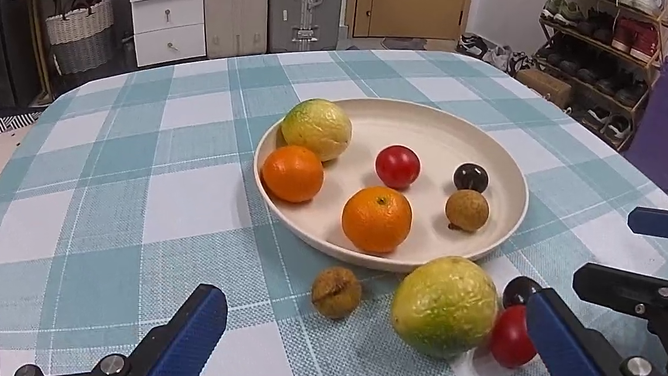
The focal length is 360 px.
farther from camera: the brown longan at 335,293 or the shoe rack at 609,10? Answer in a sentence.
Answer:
Measured from the camera, the farther of the brown longan at 335,293 and the shoe rack at 609,10 is the shoe rack.
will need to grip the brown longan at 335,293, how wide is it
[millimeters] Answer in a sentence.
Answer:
The estimated width of the brown longan at 335,293 is 28 mm.
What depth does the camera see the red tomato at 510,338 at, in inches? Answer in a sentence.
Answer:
The range from the camera to the red tomato at 510,338 is 6.4 in.
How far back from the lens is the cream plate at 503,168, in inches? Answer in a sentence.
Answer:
From the lens, the cream plate at 503,168 is about 11.9 in away.
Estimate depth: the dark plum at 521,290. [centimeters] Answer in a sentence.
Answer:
In this image, the depth of the dark plum at 521,290 is roughly 19.8 cm.
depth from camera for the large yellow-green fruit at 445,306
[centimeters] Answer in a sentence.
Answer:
The camera sees the large yellow-green fruit at 445,306 at a depth of 14.6 cm.
